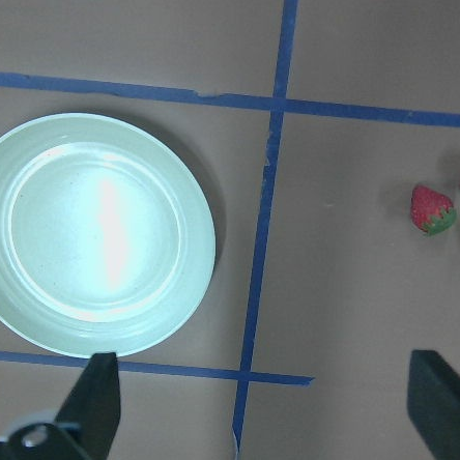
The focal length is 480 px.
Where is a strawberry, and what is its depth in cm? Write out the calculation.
Pixel: (432, 210)
Endpoints: (411, 203), (452, 222)
Size in the image = sqrt((452 - 411)^2 + (222 - 203)^2) = 45 px
Actual size: about 3.3 cm
Depth = focal length * actual size / size in the image = 480 * 3.3 / 45 = 35.2 cm
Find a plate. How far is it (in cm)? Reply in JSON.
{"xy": [85, 222], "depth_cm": 38.9}
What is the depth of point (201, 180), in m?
0.38
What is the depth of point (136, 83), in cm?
36.0
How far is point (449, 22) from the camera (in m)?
0.35
